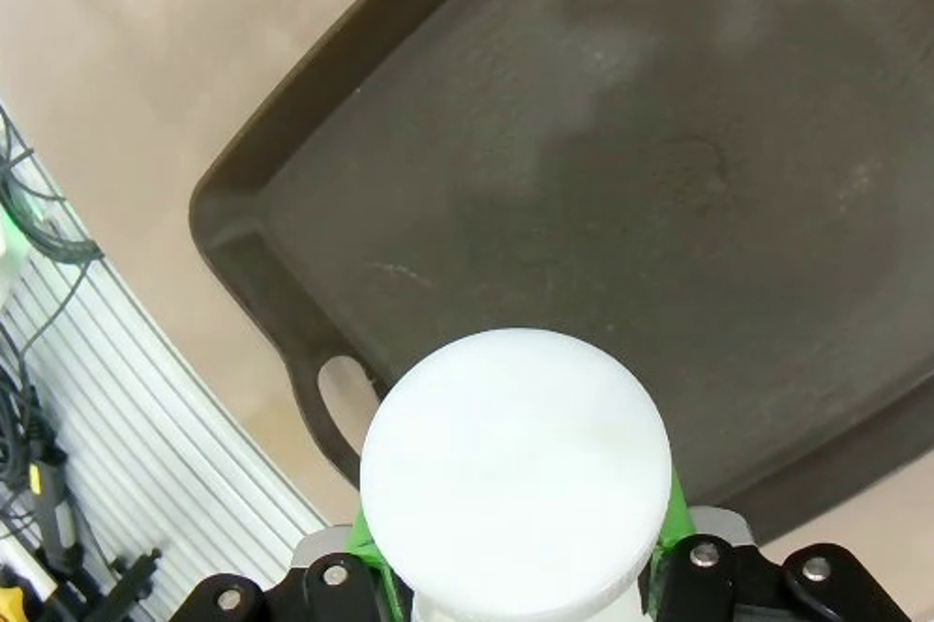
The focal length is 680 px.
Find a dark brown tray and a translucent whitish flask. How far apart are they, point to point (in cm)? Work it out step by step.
Dark brown tray: at (754, 124), depth ≈ 24.5 cm
Translucent whitish flask: at (516, 463), depth ≈ 10.6 cm
Gap across the image ≈ 13.5 cm
Depth gap = 24.5 − 10.6 = 13.9 cm
Total distance = √(gap across the image² + depth gap²) = √(13.5² + 13.9²) = 19.4 cm
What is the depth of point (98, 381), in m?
0.589
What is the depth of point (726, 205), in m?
0.260
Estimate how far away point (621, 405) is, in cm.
10.9
